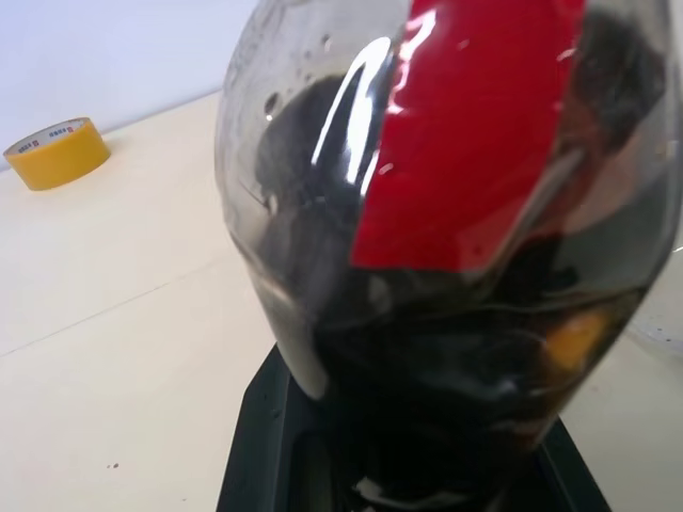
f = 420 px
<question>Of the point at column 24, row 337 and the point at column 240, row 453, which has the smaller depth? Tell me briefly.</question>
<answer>The point at column 240, row 453, I think.</answer>
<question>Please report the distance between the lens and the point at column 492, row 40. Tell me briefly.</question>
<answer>Its depth is about 5.3 cm.</answer>
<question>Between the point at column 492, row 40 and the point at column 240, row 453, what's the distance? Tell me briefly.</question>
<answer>Best guess: 6.3 cm.</answer>
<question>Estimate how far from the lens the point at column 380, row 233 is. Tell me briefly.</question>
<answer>Looks like 6.5 cm.</answer>
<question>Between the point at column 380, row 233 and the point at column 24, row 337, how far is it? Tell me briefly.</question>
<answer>Best guess: 24.4 cm.</answer>
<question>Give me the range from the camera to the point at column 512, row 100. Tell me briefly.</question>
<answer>Close to 5.4 cm.</answer>
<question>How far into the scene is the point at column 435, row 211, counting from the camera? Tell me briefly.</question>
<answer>6.2 cm or so.</answer>
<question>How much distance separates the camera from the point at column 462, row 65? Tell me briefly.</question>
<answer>Maybe 5.4 cm.</answer>
